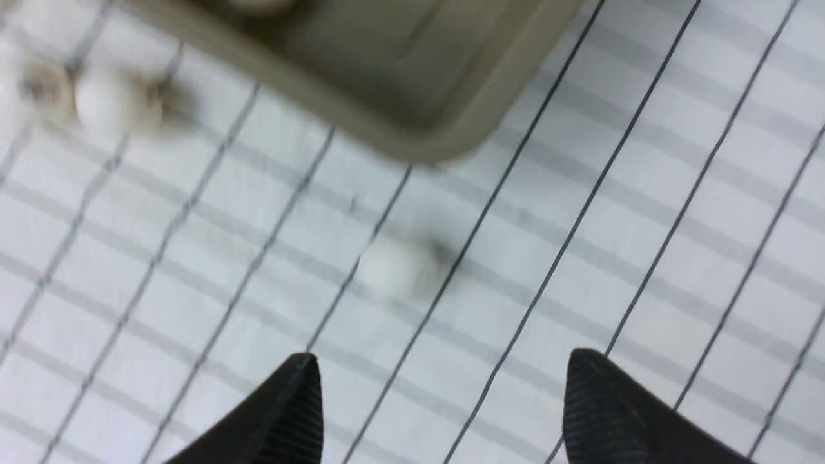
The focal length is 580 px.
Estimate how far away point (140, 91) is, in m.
0.303
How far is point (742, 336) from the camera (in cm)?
32.7
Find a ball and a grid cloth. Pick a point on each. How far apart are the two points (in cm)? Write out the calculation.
Ball: at (399, 261), depth ~ 31.0 cm
Grid cloth: at (626, 221), depth ~ 33.1 cm
Difference in the image plane ~ 12.9 cm
Depth difference = 33.1 - 31.0 = 2.1 cm
Total distance = sqrt(difference in the image plane**2 + depth difference**2) = sqrt(12.9**2 + 2.1**2) = 13.1 cm
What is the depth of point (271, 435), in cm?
8.5
